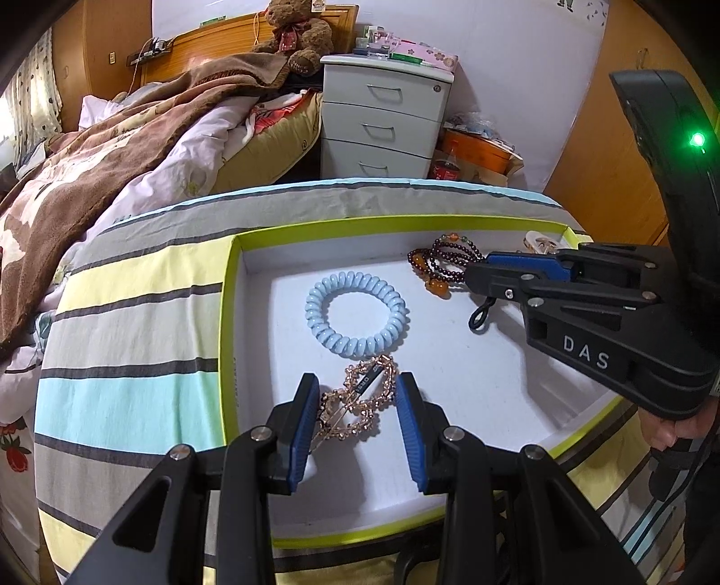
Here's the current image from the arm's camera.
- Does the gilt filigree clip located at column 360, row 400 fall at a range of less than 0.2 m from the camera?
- Yes.
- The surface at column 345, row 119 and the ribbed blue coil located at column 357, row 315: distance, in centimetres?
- ~84 cm.
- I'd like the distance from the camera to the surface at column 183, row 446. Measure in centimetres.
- ~6 cm.
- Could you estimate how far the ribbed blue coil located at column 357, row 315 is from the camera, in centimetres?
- ~15 cm.
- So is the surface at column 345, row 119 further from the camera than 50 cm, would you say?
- Yes.
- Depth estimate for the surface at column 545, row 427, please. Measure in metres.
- ~0.12 m.
